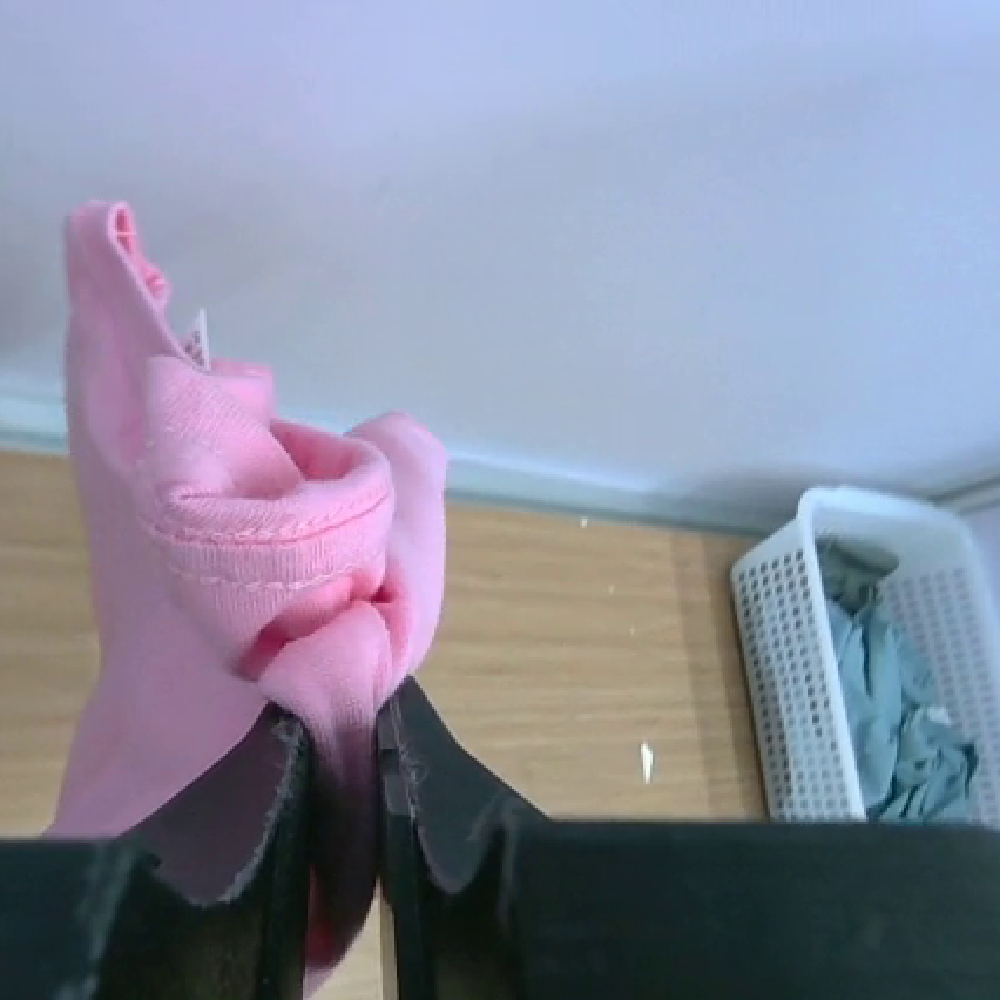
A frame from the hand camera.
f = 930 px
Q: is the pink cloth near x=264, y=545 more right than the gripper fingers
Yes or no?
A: No
